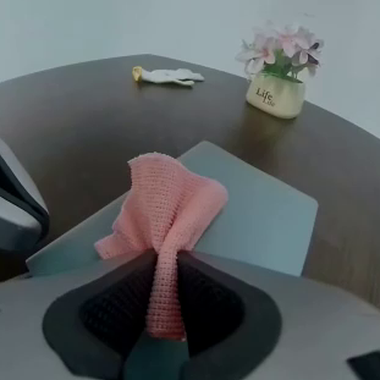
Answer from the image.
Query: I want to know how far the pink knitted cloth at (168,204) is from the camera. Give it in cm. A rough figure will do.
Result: Maybe 12 cm.
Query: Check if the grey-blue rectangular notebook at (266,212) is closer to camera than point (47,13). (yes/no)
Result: Yes
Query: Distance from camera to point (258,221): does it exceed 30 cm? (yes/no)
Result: No
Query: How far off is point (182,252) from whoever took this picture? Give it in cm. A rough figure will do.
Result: 11 cm, roughly.
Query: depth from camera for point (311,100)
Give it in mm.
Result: 518 mm or so.
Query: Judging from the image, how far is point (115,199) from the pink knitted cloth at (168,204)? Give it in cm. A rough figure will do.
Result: They're about 8 cm apart.
